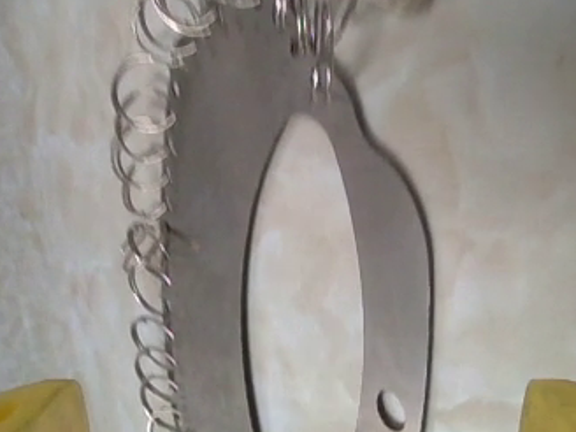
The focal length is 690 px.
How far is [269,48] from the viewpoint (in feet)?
0.563

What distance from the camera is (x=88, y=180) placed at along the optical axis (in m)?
0.305

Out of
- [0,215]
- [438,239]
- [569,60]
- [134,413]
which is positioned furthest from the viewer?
[0,215]

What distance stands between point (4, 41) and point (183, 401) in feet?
0.826

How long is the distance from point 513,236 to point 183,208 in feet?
0.431

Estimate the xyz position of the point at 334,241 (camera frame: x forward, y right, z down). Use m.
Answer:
(0.163, 0.011, 0.006)

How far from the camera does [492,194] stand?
0.122m

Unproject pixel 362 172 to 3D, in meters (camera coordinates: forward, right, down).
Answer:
(0.150, 0.016, -0.010)

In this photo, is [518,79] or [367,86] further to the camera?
[367,86]

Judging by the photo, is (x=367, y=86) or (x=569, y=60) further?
(x=367, y=86)

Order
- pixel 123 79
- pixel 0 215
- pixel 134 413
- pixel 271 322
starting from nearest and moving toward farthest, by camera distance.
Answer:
pixel 271 322 < pixel 123 79 < pixel 134 413 < pixel 0 215

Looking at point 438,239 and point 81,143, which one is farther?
point 81,143

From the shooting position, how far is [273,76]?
0.172 metres

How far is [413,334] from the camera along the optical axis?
14.6 cm

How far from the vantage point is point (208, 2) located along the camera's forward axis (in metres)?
0.193

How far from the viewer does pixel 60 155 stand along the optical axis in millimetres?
335

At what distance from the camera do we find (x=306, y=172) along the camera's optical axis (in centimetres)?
16.8

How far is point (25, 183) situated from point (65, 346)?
98 mm

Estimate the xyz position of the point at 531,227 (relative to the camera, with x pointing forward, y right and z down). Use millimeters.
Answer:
(117, 41, 2)

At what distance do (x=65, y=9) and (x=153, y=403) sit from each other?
0.171 m

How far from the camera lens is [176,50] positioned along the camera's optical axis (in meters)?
0.215

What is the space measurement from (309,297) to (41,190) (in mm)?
246

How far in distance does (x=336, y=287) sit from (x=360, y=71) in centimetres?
5.2
